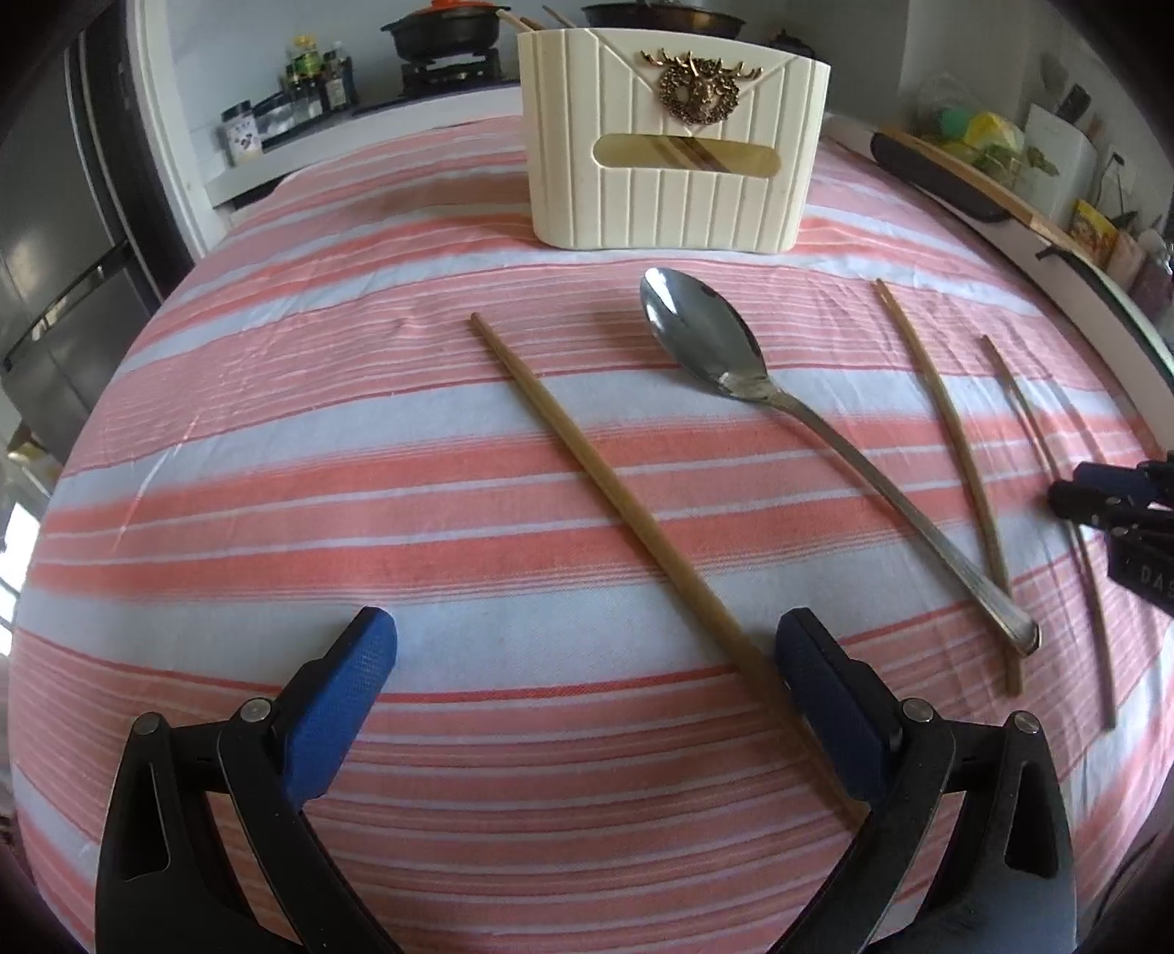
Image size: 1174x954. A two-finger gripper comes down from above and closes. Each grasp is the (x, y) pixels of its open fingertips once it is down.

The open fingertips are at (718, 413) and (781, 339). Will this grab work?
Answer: No

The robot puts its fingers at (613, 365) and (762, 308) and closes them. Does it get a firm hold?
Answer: Yes

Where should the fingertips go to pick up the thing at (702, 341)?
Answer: [[616, 354], [755, 309]]

